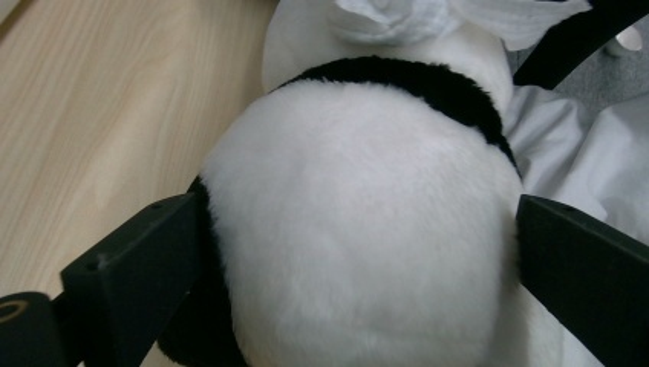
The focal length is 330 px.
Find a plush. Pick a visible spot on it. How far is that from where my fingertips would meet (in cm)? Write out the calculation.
Where the fingertips would meet: pixel (352, 205), depth ≈ 11.4 cm
Plush: pixel (358, 175), depth ≈ 9.9 cm
Forward = object depth − fingertip depth = 9.9 − 11.4 = -1.5 cm
Right of the fingertips ≈ 0.1 cm
Down from the fingertips ≈ -1.0 cm
Total distance = √(forward² + right² + down²) = √((-1.5)² + 0.1² + (-1.0)²) = 1.8 cm
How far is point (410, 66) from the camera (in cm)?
12.4
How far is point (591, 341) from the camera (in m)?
0.068
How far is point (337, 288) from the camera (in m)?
0.093
